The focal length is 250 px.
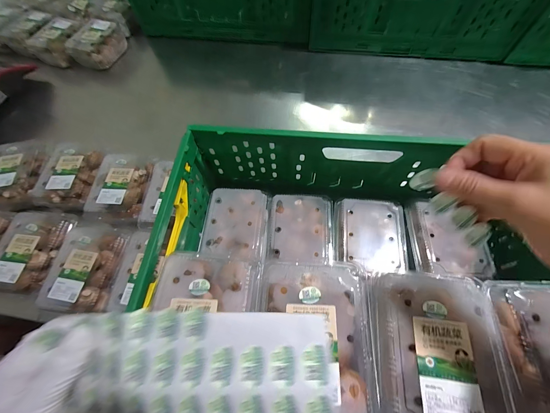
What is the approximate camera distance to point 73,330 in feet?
0.59

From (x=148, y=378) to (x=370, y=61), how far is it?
0.95 m

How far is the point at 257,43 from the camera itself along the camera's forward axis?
0.83 metres

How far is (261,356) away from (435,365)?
198mm

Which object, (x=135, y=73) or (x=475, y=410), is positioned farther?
(x=135, y=73)

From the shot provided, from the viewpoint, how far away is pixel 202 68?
869 millimetres

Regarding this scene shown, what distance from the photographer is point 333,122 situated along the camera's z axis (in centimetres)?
68.8

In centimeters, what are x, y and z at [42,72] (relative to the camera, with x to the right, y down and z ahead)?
(-72.5, -41.6, 77.0)

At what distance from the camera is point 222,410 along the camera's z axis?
6.30 inches

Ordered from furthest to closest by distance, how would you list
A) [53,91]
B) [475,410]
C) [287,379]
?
1. [53,91]
2. [475,410]
3. [287,379]

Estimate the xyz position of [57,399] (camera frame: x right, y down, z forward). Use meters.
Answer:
(-0.150, 0.134, 0.171)

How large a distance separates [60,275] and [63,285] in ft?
0.07

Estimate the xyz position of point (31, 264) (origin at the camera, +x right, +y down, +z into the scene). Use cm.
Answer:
(-49.1, 11.7, 49.8)

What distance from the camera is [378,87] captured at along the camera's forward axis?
771mm

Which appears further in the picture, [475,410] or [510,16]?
[510,16]

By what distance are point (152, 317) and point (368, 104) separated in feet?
2.61

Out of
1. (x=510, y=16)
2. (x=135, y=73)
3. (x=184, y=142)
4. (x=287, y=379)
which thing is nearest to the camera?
(x=287, y=379)

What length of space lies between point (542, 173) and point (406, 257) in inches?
12.41

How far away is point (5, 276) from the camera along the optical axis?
0.50 meters

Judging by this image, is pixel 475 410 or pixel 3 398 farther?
pixel 475 410

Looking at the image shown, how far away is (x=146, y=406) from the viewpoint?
0.561ft

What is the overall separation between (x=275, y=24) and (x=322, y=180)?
1.922ft

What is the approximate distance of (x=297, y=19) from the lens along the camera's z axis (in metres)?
0.77
